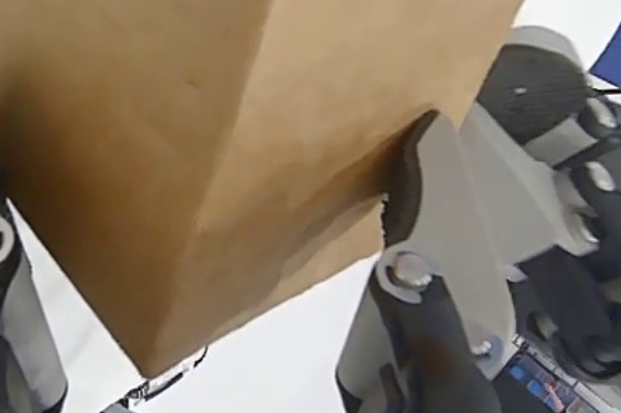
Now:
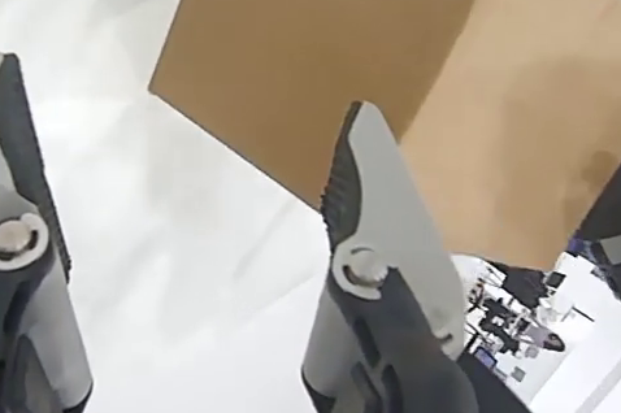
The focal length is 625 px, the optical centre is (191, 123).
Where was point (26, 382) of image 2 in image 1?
on the gripper
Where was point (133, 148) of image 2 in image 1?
out of view
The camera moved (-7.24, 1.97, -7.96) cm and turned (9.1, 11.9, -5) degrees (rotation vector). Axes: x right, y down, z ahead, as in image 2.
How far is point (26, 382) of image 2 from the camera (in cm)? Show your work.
Match in image 1: it moves with the camera, so can't triangulate
Depth ≈ 8.0 cm
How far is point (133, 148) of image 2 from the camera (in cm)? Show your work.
Match in image 1: out of view, so can't triangulate
Depth ≈ 21.4 cm
